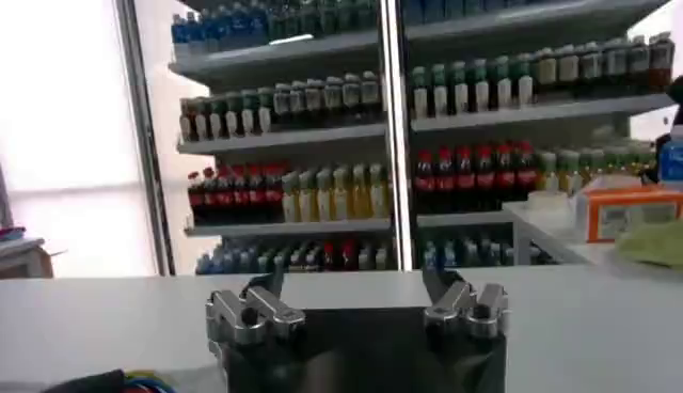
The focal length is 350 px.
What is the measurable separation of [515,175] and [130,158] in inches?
90.10

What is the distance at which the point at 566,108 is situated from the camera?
1.228 m

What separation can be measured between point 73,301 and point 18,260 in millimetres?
867

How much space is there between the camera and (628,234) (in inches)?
23.22

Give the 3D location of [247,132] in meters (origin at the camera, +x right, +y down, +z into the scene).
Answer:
(-0.409, -0.291, 1.465)

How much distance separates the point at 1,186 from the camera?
253.1 centimetres

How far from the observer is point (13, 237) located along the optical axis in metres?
1.283

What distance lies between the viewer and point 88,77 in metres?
2.271

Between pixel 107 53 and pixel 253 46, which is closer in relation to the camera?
pixel 253 46

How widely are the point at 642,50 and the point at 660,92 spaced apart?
0.499ft

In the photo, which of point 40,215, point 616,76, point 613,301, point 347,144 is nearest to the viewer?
point 613,301

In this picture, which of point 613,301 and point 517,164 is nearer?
point 613,301

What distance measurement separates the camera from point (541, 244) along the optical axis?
80.8 cm

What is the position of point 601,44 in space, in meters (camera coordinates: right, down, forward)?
(0.887, -0.550, 1.212)

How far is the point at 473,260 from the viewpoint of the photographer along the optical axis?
1.317m

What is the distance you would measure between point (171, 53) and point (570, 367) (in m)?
2.450

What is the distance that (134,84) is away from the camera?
217.7 centimetres

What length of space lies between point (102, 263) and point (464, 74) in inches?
103.29

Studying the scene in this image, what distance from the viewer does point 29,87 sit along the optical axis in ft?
7.762

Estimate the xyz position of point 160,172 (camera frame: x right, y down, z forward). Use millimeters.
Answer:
(-1197, -199, 2273)

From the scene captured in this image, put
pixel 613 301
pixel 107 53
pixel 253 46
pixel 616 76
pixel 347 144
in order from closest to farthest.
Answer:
pixel 613 301
pixel 616 76
pixel 253 46
pixel 347 144
pixel 107 53

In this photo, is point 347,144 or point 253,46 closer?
point 253,46

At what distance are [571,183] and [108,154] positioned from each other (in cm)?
263.3
